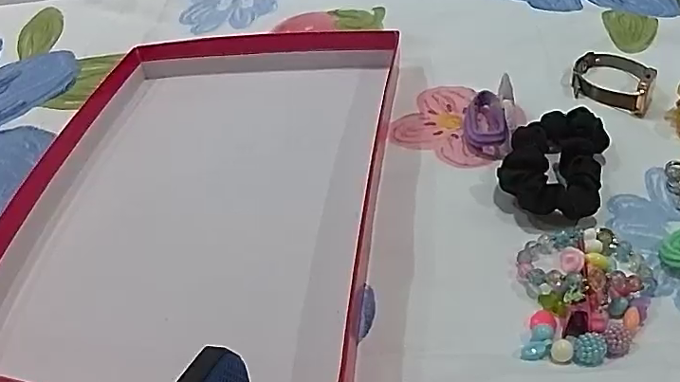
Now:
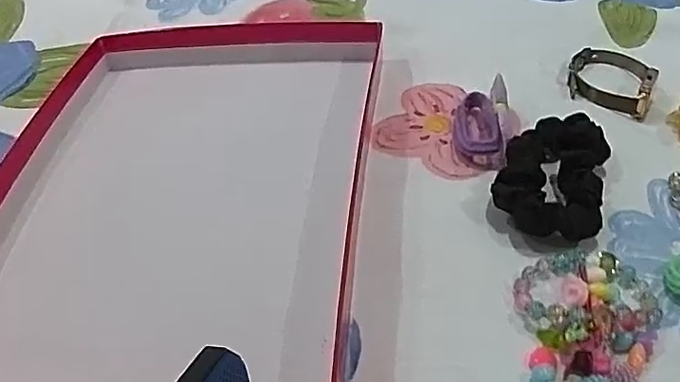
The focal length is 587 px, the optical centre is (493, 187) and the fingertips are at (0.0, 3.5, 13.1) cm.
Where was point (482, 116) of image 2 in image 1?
[490, 112]
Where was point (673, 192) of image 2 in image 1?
[670, 179]
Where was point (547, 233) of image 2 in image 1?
[548, 212]
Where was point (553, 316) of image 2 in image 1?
[552, 281]
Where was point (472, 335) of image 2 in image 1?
[477, 299]
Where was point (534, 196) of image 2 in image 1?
[536, 179]
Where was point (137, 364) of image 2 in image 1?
[171, 331]
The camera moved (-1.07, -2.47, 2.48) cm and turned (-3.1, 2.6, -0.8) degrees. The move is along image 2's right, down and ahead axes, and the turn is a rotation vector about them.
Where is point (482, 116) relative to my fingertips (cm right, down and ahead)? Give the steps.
In image 1: (490, 112)
Lens distortion: small
Without the rotation = (490, 112) rotated by (3.1, -2.6, 0.8) degrees = (464, 79)
Parallax in y = 79 − 116 = -37 px
Pixels from centre = 79 − 187 = -108 px
Depth = (focal length × move down − pixels from centre × move ahead) ÷ parallax = (587 × (-2.47) − (-108) × 2.48) ÷ (-37) = (-1449.89 − (-267.84)) ÷ (-37) = -1182.05 ÷ (-37) = 31.9 cm
Right of the camera = (x − centre x) × depth ÷ focal length = (482 − 493) × 31.9 ÷ 587 = -0.6 cm
Down from the camera = (y − centre y) × depth ÷ focal length = (116 − 187) × 31.9 ÷ 587 = -3.9 cm
Offset = (right, down, depth) − fingertips = (-0.6, -3.9, 31.9) − (0.0, 3.5, 13.1) = (-0.6, -7.4, 18.8) cm
Between the fingers? no
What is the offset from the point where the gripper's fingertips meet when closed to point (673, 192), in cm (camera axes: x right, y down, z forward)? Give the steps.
In image 1: (670, 179)
Lens distortion: small
Without the rotation = (670, 179) rotated by (3.1, -2.6, 0.8) degrees = (642, 150)
Parallax in y = 150 − 192 = -42 px
Pixels from centre = 150 − 187 = -37 px
Depth = (focal length × move down − pixels from centre × move ahead) ÷ parallax = (587 × (-2.47) − (-37) × 2.48) ÷ (-42) = (-1449.89 − (-91.76)) ÷ (-42) = -1358.13 ÷ (-42) = 32.3 cm
Right of the camera ≈ 10.3 cm
Down from the camera ≈ 0.3 cm
Offset = (right, down, depth) − fingertips = (10.3, 0.3, 32.3) − (0.0, 3.5, 13.1) = (10.3, -3.2, 19.2) cm
Between the fingers? no
